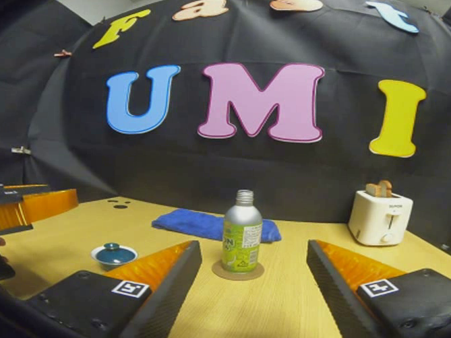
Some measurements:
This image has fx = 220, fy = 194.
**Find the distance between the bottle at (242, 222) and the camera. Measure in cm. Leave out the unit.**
34.1

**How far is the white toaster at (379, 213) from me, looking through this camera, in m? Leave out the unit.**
0.479

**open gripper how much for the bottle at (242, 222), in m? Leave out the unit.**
0.060

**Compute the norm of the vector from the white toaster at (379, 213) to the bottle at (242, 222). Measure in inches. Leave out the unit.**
14.4

